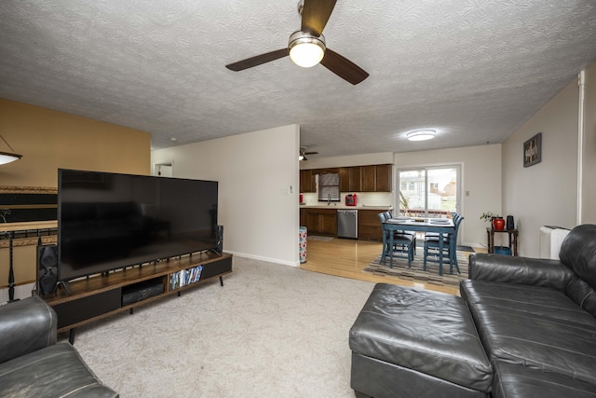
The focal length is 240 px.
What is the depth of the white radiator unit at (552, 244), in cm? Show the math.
Opposite edges: (554, 225), (554, 259)
Physical size ~ 34.4 cm
Apparent size = 259 - 225 = 34 px
Distance = focal length * physical size / apparent size = 240 * 34.4 / 34 = 242.8 cm
